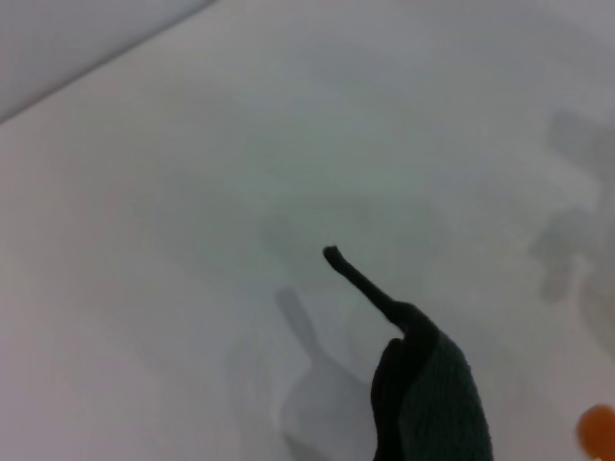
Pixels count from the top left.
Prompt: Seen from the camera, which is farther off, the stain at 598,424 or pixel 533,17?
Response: Pixel 533,17, I'd say.

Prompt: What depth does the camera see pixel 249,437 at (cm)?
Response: 24.4cm.

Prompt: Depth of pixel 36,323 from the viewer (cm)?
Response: Approximately 25.9cm.

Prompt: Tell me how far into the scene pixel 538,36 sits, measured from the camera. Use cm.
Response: The camera is 47.1cm from pixel 538,36.

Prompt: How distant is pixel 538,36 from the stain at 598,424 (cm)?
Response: Close to 32.0cm.

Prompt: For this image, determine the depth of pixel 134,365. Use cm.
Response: About 25.4cm from the camera.

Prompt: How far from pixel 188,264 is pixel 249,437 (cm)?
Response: It's about 9.0cm.

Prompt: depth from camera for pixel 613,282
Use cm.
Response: It's about 32.8cm away.

